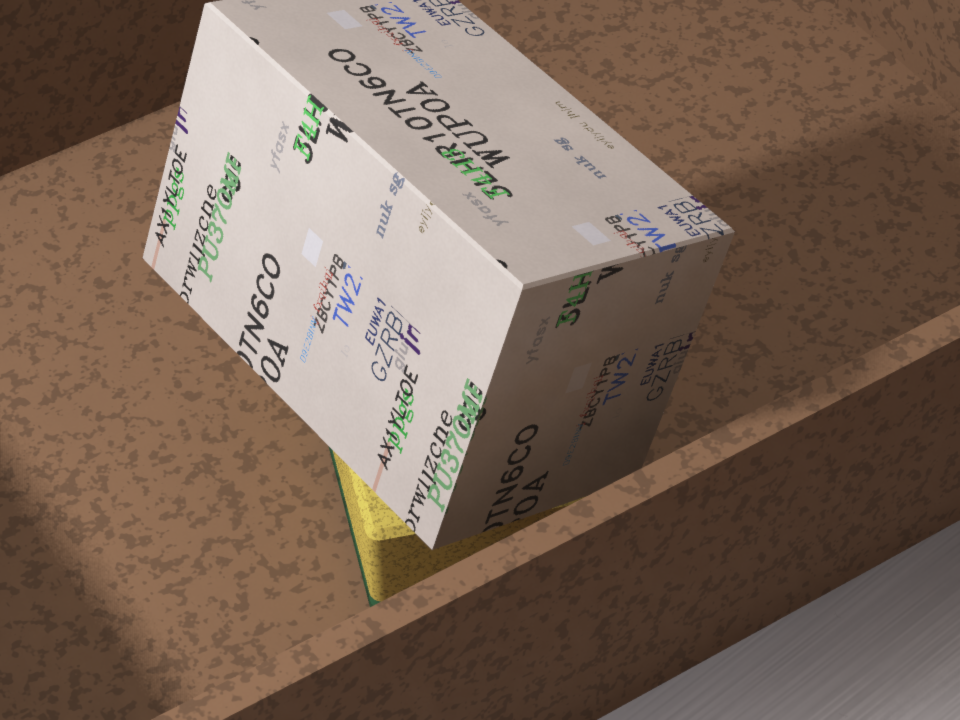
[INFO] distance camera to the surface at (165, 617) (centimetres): 67
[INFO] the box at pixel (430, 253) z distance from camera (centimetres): 60
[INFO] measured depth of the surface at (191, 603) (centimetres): 68
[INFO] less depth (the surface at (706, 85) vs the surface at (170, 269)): surface at (170, 269)
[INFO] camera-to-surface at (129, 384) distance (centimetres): 73
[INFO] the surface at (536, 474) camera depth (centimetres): 63
